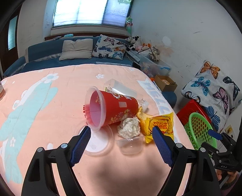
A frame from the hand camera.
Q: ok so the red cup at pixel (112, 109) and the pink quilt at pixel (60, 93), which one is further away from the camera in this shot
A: The pink quilt.
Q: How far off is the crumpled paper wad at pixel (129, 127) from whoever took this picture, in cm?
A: Roughly 19.5 centimetres.
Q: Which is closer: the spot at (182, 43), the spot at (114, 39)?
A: The spot at (182, 43).
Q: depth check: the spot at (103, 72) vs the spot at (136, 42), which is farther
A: The spot at (136, 42).
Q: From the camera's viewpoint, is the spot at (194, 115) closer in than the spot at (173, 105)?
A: Yes.
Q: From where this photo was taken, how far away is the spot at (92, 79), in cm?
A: Roughly 39.4 centimetres.
